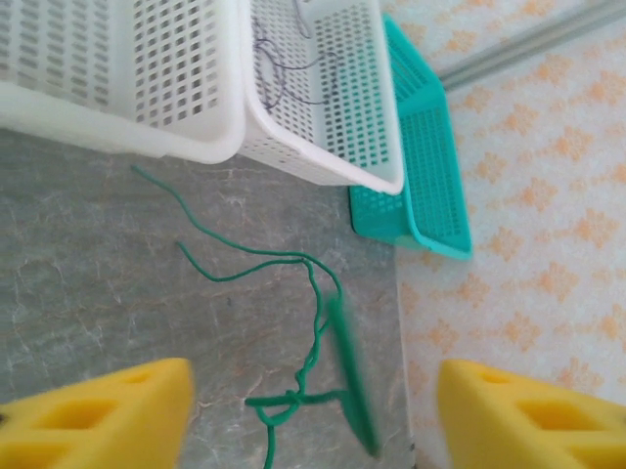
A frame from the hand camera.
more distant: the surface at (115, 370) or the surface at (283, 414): the surface at (283, 414)
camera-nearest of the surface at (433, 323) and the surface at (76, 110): the surface at (76, 110)
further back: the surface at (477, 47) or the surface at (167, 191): the surface at (477, 47)
